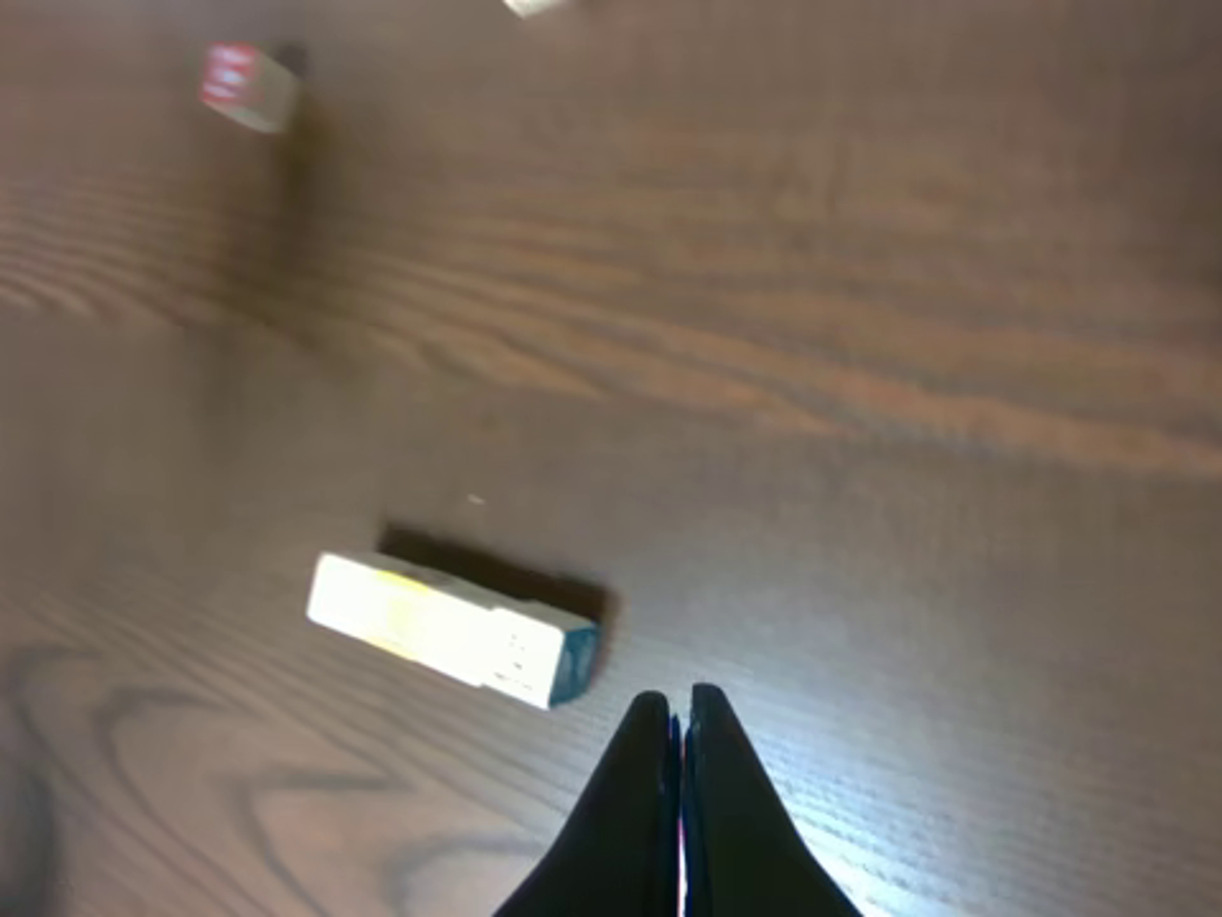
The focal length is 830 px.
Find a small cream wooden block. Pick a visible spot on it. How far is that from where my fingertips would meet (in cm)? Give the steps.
Where the fingertips would meet: pixel (662, 758), depth ≈ 9.5 cm
Small cream wooden block: pixel (250, 87), depth ≈ 40.7 cm
Ahead = object depth - fingertip depth = 40.7 - 9.5 = 31.2 cm
Right of the fingertips ≈ -20.5 cm
Down from the fingertips ≈ -21.7 cm
Distance = √(ahead² + right² + down²) = √(31.2² + (-20.5)² + (-21.7)²) = 43.2 cm
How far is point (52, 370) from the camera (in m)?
0.490
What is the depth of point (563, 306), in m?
0.352
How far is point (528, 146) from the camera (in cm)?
36.9
